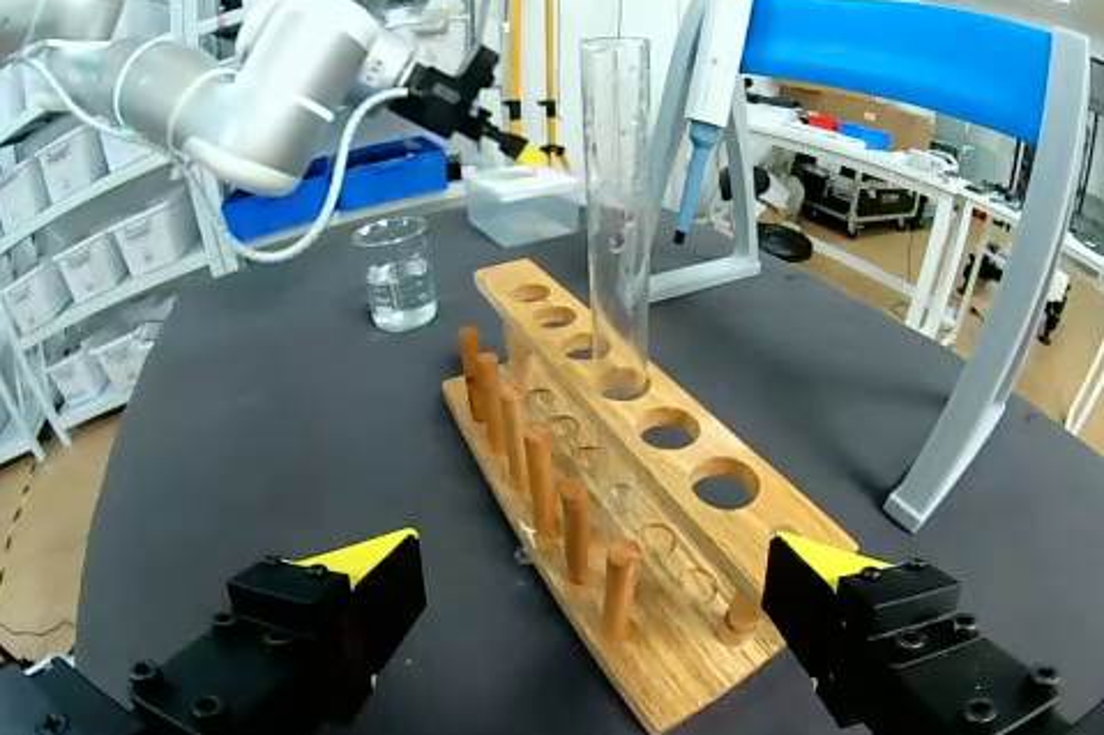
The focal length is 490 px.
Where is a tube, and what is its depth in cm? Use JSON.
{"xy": [616, 61], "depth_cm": 11.4}
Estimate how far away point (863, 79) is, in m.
0.210
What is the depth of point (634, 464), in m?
0.159
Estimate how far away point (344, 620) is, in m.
0.074
